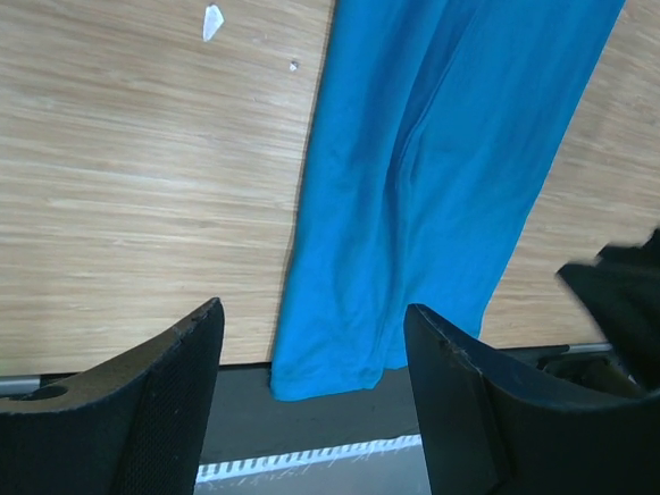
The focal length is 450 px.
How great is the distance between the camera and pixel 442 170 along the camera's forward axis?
31.1 centimetres

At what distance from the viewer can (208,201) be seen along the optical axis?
0.262 m

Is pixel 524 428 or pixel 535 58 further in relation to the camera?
pixel 535 58

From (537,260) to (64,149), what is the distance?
14.97 inches

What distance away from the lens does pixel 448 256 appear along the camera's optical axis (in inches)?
14.02

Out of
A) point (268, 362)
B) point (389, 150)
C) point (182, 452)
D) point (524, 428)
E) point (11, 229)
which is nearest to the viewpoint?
point (524, 428)

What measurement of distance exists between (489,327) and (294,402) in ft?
0.660

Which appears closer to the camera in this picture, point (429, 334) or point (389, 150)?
point (429, 334)

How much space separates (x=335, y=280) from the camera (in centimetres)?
32.4

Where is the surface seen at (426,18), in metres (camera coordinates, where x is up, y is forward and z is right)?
(0.127, 0.249, 0.054)

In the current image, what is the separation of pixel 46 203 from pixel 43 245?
0.082ft

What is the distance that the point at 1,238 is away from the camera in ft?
0.749

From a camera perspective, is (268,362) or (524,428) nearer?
(524,428)

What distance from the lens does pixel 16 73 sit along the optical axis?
0.198m

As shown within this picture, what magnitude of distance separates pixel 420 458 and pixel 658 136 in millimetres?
398

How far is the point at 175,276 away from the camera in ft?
0.909

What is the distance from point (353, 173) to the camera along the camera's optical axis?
28.7 centimetres

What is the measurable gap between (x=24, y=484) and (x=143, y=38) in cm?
20.9

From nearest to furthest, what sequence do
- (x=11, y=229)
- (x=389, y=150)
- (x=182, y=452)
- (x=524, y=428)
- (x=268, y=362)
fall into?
(x=524, y=428) → (x=182, y=452) → (x=11, y=229) → (x=389, y=150) → (x=268, y=362)

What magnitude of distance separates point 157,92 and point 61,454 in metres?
0.205

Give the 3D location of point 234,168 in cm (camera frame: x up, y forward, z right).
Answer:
(4.6, 25.8, -5.5)

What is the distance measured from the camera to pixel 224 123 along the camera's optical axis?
243 mm

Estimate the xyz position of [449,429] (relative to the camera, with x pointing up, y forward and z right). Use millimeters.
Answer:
(-41, 99, 27)
